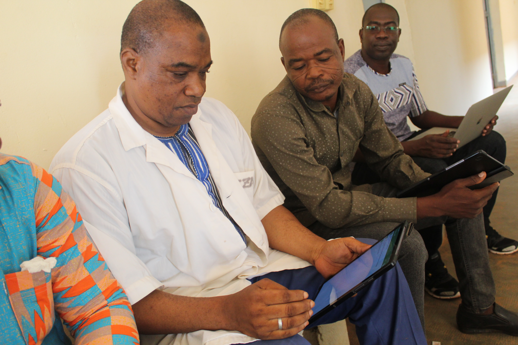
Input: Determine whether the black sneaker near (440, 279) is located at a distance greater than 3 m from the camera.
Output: no
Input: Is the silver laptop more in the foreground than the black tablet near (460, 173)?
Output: no
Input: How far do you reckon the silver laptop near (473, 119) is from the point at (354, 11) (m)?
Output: Around 0.82 m.
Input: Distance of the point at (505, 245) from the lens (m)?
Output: Roughly 1.71 m from the viewpoint.
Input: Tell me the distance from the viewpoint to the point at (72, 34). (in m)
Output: It's about 1.19 m away.
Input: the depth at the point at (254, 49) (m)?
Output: 1.67 m from the camera.
